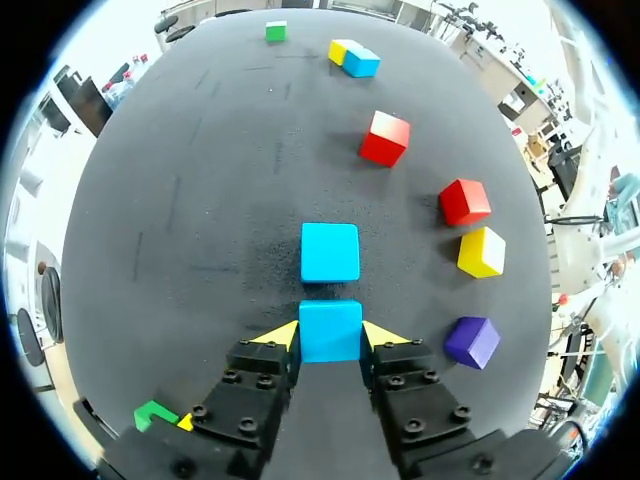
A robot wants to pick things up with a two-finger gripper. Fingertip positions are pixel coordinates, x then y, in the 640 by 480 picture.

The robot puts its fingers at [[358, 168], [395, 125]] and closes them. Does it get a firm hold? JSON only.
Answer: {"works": true}

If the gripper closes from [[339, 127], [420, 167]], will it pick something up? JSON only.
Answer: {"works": true}

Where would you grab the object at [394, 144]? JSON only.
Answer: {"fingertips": [[351, 134], [409, 156]]}

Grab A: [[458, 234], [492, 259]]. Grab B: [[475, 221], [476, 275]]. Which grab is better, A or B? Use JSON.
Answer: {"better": "A", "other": "blocked"}

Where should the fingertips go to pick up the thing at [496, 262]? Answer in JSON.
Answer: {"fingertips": [[453, 247], [490, 279]]}

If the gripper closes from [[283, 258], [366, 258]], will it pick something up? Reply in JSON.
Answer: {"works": true}

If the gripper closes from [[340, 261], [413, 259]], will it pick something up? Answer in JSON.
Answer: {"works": false, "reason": "finger_hits_object"}

